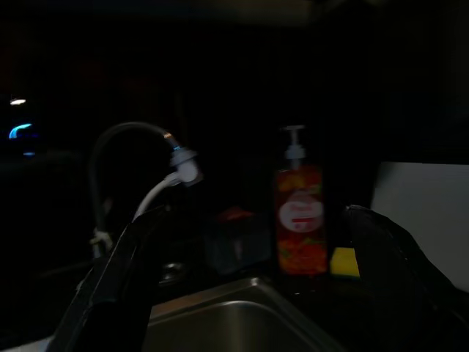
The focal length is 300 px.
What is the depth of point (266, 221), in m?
0.597
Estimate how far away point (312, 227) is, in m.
0.511
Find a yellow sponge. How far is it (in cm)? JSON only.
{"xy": [344, 265], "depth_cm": 50.4}
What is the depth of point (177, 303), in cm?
51.1
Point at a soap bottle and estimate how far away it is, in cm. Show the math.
Position in the image: (302, 248)
Endpoints: (293, 126), (303, 274)
Size in the image = sqrt((303 - 293)^2 + (274 - 126)^2) = 148 px
Actual size ≈ 26.2 cm
Distance from the camera = focal length * actual size / size in the image = 300 * 26.2 / 148 = 53.1 cm
